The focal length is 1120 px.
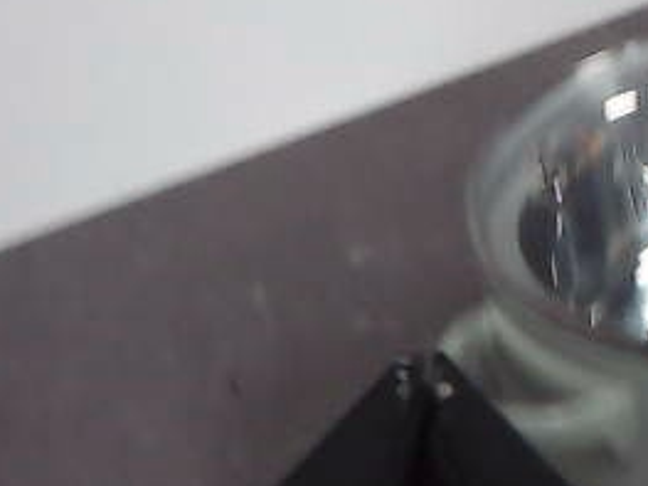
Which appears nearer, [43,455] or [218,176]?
[43,455]

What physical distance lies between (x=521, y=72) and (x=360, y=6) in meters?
0.134

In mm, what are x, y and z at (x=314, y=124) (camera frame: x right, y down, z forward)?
(-8, -92, 870)

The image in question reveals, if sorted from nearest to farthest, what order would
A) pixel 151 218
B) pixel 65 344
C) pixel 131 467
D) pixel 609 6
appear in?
pixel 131 467
pixel 65 344
pixel 151 218
pixel 609 6

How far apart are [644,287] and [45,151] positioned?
512 millimetres

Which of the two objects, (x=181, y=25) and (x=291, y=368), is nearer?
(x=291, y=368)

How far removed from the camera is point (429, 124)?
2.636 ft

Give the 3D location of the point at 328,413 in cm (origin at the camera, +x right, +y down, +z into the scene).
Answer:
(0.3, 8.5, 57.0)

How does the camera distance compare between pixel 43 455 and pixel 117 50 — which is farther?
pixel 117 50

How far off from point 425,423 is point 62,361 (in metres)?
0.596

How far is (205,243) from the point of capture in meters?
0.752

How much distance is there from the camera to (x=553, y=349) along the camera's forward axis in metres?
0.361

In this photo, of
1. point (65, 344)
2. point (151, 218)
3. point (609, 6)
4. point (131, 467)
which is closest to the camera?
point (131, 467)

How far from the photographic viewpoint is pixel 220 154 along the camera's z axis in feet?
2.886

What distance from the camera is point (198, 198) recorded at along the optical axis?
810mm

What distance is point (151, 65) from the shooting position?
83.6cm

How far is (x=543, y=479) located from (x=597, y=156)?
36.7 cm

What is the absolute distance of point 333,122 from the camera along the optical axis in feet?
2.816

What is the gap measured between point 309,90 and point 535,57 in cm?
18.0

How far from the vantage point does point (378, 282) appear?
25.73 inches

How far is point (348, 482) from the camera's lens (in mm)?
100

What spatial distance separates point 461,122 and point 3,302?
0.333 m

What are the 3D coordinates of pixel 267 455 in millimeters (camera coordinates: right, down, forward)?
(-27, 103, 557)
